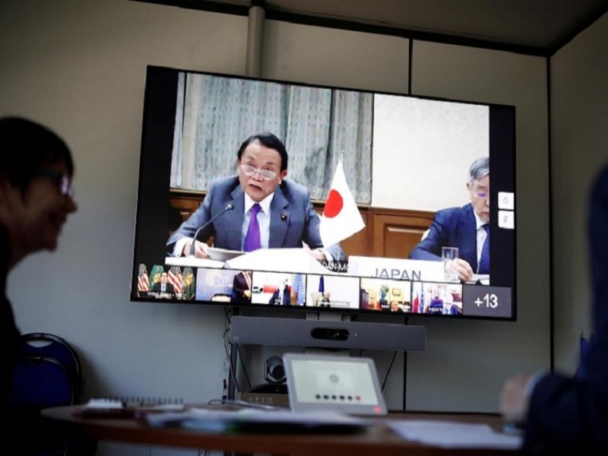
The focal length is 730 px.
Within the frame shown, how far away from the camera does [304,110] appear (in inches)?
141

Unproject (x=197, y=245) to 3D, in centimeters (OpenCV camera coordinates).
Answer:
(-49, 8, 335)

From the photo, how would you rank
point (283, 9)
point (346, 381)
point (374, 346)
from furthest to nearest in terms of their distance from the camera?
point (283, 9) → point (374, 346) → point (346, 381)

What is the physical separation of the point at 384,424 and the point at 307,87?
2536mm

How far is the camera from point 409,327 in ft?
11.0

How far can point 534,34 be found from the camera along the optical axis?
410 cm

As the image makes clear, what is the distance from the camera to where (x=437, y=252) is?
11.7 ft

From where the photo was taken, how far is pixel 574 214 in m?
3.89

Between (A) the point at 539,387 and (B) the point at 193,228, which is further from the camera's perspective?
(B) the point at 193,228

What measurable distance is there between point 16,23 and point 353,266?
2079 millimetres

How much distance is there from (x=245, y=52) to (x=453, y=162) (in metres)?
1.24

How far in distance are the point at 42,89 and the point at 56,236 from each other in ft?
8.58

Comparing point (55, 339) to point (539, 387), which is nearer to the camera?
point (539, 387)

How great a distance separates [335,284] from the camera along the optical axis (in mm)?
3424

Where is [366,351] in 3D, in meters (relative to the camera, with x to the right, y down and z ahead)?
(0.32, 0.63, 3.73)

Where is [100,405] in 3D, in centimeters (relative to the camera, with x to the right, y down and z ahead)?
(-36, 31, 130)

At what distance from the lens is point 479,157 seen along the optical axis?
3.69 metres

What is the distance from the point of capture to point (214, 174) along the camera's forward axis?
3430 mm

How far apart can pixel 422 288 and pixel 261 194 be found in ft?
2.90

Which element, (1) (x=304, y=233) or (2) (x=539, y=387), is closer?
(2) (x=539, y=387)

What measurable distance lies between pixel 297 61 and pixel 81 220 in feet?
4.60

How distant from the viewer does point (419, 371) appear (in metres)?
3.76

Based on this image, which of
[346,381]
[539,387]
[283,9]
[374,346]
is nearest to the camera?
[539,387]
